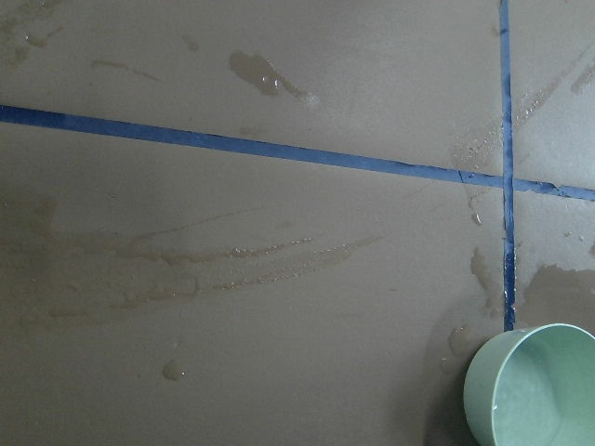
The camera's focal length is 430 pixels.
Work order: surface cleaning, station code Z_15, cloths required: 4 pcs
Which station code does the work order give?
Z_15
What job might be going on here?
Possibly wiping up spilled liquid
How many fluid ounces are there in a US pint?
There are 16 US fluid ounces in a US pint.
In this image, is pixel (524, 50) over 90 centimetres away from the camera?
No
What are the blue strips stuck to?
The flat grey-brown surface
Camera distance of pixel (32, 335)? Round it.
25 centimetres
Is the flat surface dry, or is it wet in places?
Wet in places
